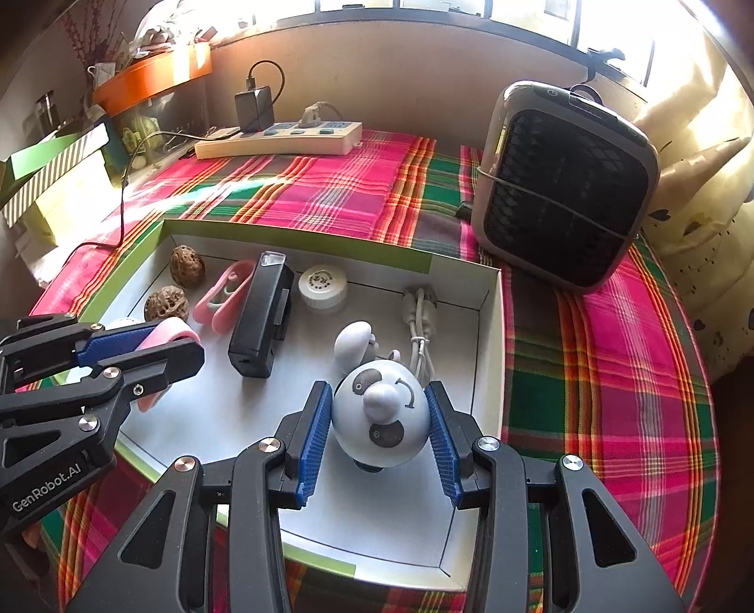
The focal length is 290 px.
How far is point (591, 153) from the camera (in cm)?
10.8
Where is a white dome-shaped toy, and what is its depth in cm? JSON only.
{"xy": [381, 411], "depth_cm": 10.1}
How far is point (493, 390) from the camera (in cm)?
11.0
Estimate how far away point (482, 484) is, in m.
0.066
